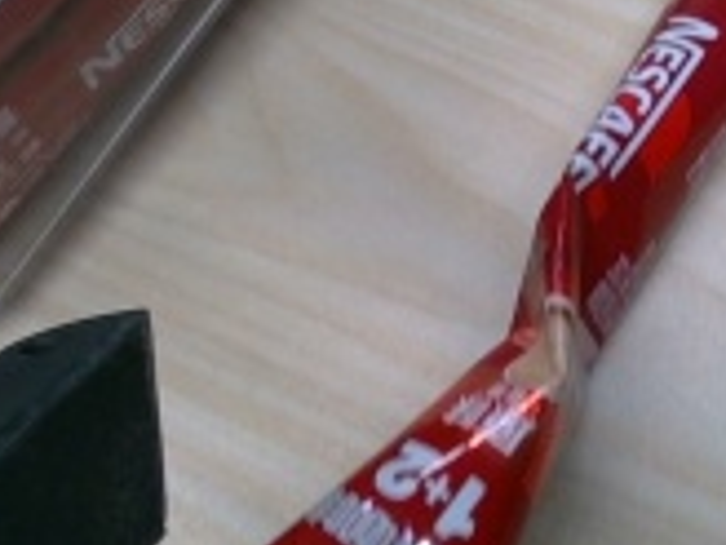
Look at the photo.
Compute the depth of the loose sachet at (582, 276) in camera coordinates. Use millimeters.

124 millimeters

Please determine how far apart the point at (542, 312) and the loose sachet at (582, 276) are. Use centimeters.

1.1 centimeters

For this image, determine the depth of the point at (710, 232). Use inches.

5.5 inches

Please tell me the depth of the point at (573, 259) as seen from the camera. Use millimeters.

118 millimeters

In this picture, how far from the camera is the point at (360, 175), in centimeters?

15.7 centimeters

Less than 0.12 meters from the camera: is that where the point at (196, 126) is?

no

